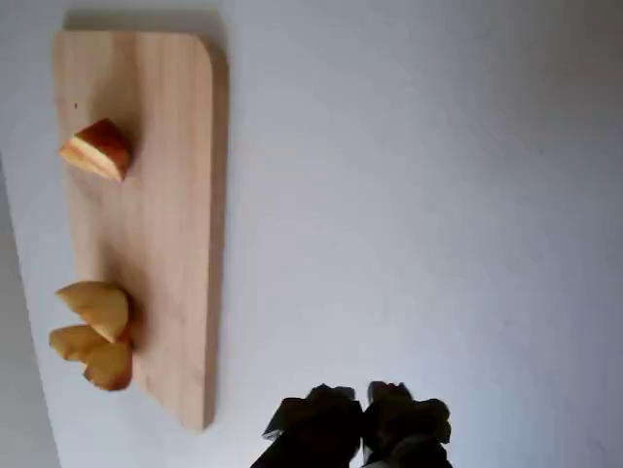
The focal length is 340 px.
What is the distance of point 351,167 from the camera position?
12.8cm

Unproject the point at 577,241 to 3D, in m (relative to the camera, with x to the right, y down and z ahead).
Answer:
(0.085, -0.004, 0.098)

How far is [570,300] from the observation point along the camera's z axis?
0.103m

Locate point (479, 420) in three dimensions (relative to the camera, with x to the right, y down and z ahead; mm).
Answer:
(74, 63, 129)

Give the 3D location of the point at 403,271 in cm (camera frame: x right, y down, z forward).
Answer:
(4.6, 0.6, 12.9)

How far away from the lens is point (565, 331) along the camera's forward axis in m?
0.106

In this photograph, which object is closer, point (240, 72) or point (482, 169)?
point (482, 169)

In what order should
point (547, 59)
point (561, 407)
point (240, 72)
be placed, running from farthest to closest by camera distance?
1. point (240, 72)
2. point (561, 407)
3. point (547, 59)

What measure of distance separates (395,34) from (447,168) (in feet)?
0.149

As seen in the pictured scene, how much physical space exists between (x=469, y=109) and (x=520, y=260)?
0.162ft

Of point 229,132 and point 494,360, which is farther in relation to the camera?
point 229,132

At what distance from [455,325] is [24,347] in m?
0.474

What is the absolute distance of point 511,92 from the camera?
9.6 centimetres

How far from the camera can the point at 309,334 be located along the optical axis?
0.163 metres

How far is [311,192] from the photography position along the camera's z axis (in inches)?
5.55

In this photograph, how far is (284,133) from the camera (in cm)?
14.0

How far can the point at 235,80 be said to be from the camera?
0.477ft

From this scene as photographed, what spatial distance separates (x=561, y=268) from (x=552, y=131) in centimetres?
4.0

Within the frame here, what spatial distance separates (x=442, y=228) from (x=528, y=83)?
0.154 feet

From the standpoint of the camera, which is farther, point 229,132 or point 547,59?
point 229,132

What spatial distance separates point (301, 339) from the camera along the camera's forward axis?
167mm

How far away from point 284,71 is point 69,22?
152mm

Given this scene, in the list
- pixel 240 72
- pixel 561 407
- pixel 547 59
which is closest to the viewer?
pixel 547 59
